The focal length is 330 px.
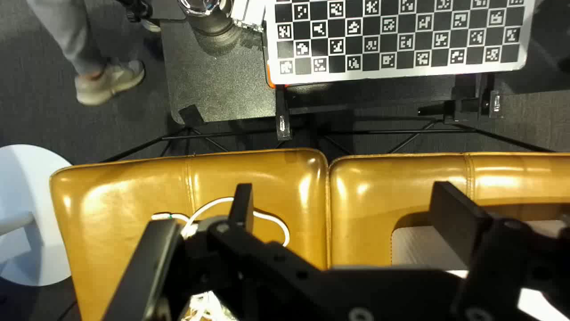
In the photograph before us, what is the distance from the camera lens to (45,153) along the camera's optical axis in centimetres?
131.0

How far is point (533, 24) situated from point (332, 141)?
763 millimetres

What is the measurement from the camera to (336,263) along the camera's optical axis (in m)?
0.521

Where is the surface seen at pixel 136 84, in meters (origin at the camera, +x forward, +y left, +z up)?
(1.255, 0.570, 0.293)

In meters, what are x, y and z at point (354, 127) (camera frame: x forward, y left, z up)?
(1.208, -0.258, 0.122)

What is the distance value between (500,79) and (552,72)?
0.313ft

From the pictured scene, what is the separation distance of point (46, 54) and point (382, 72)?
4.590 feet

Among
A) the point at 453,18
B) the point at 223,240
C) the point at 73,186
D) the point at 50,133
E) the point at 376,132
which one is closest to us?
the point at 223,240

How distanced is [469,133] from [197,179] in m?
1.052

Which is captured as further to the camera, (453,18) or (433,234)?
(433,234)

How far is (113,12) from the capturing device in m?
1.231

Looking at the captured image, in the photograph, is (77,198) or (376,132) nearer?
(77,198)

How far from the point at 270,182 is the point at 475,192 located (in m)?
0.321

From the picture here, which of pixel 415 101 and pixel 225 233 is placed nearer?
pixel 225 233

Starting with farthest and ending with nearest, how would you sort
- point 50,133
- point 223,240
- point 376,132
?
point 50,133, point 376,132, point 223,240

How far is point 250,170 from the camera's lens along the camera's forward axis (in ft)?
1.719

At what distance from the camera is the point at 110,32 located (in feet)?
4.099

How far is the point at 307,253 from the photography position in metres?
0.520

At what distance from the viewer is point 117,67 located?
3.902 ft

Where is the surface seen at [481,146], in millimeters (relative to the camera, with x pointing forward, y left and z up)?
(1192, -719, 51)

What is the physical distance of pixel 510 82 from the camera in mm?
478

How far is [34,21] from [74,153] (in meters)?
0.521

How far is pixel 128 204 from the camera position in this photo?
21.12 inches
